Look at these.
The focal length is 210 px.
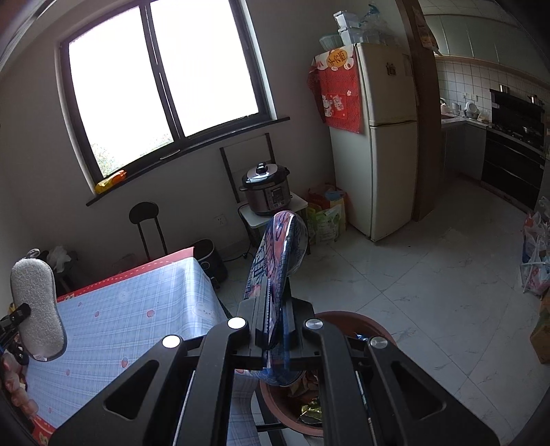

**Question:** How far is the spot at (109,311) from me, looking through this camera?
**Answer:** approx. 48.2 cm

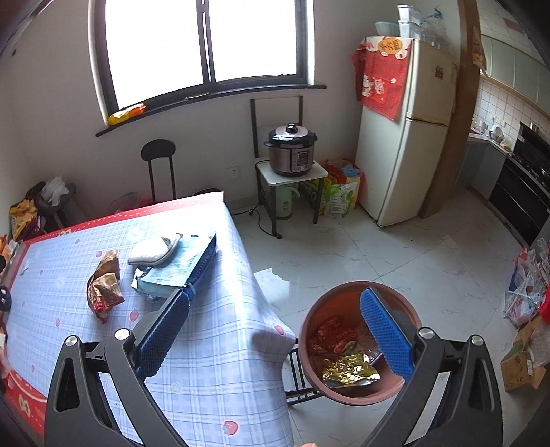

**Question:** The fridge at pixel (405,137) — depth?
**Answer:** approx. 100.7 cm

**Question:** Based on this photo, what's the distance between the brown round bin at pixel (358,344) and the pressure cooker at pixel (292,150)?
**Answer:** approx. 97.7 cm

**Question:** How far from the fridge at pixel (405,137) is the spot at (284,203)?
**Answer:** approx. 94.1 cm

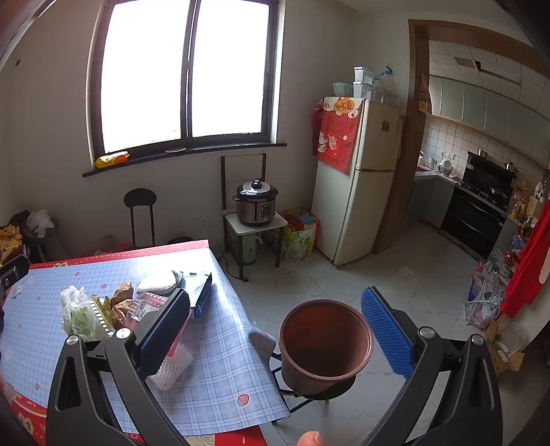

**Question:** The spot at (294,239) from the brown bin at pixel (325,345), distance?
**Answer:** approx. 113.0 cm

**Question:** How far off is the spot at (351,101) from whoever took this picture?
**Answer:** approx. 120.8 cm

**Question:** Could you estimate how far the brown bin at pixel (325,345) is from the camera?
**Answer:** approx. 62.8 cm

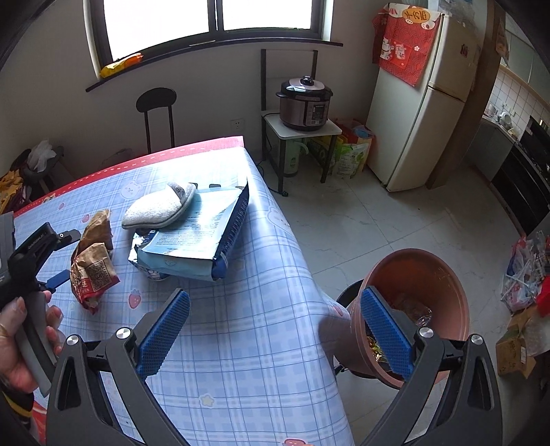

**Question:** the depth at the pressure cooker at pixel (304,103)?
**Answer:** approx. 90.7 cm

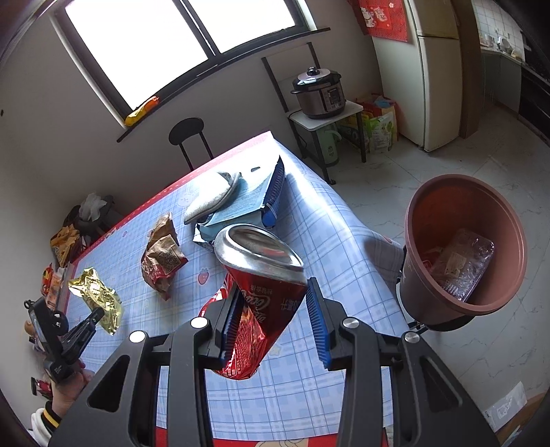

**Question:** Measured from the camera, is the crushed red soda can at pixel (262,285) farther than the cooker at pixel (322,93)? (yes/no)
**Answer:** no

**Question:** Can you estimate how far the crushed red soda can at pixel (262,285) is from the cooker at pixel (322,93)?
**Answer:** approx. 113.3 cm

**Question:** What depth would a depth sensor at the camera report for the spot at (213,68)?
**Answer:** approx. 95.4 cm

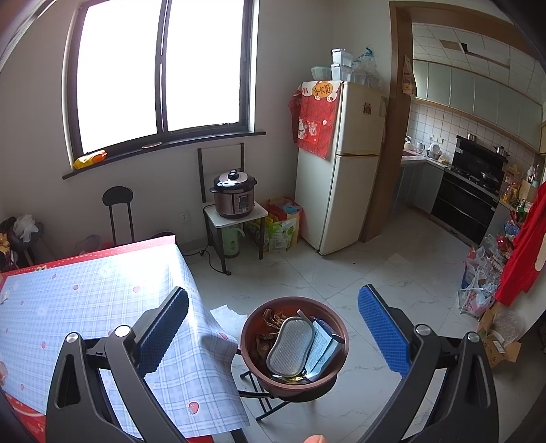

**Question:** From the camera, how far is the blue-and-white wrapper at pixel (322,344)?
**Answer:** approx. 41.4 cm

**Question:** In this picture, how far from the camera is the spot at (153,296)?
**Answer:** approx. 48.0 cm

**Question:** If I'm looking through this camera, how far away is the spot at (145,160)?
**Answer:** approx. 120.1 cm

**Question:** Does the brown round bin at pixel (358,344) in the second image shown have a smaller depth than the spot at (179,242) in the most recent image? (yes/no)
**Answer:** yes

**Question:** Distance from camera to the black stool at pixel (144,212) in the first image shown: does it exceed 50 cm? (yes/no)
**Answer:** yes

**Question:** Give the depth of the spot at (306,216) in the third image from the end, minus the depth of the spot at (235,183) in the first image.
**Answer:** -21.3 cm

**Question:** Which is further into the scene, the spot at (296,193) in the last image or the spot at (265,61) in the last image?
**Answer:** the spot at (296,193) in the last image

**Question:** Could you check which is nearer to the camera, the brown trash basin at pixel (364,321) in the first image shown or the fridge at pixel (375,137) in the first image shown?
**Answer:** the brown trash basin

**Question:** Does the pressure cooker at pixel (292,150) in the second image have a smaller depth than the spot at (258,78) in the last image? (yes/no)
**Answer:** yes

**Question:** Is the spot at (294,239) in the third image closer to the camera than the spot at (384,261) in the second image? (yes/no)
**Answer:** no

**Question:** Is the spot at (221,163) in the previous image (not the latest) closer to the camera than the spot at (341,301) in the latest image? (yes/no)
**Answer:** yes

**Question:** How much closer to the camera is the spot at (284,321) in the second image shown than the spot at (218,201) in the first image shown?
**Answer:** 47.0 cm

